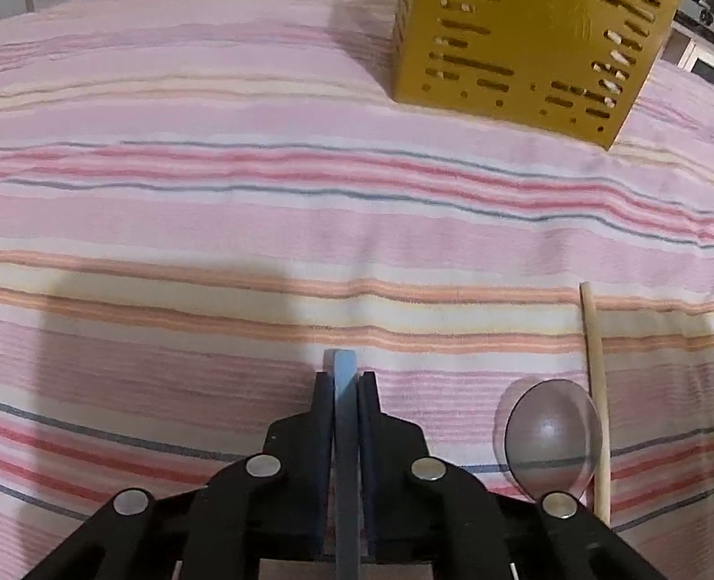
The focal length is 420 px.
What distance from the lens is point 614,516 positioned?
113 millimetres

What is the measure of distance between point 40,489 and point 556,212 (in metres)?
0.238

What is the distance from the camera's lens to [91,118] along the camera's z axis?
189 mm

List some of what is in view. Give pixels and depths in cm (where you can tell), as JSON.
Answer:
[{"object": "single wooden chopstick", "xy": [597, 401], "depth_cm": 13.5}, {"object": "clear plastic spoon", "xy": [551, 439]}, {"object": "light blue utensil handle", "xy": [346, 463], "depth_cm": 10.8}]

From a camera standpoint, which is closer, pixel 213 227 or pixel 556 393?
pixel 556 393

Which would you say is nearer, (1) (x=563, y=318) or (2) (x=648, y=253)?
(1) (x=563, y=318)

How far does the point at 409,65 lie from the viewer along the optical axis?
0.208 metres

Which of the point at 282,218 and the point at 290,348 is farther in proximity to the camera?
the point at 282,218

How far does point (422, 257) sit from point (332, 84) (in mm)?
127

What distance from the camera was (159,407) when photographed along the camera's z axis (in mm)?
120

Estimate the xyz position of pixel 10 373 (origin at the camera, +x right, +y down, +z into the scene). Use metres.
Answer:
(-0.125, 0.031, 0.114)

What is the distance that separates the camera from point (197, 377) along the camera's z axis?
128 millimetres

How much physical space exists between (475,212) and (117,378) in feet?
0.514

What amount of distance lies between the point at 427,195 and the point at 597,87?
0.140 m

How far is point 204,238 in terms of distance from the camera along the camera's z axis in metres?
0.156

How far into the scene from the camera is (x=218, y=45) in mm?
241

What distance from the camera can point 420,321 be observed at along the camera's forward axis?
148 millimetres

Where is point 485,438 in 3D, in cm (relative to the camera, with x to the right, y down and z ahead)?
(4.1, 4.8, 12.7)
